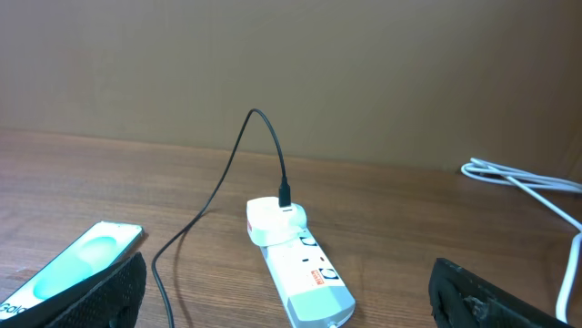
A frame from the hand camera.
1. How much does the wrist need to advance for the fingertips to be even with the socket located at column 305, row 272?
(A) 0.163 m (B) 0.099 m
(A)
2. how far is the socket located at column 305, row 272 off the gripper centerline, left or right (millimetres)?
17 mm to the right
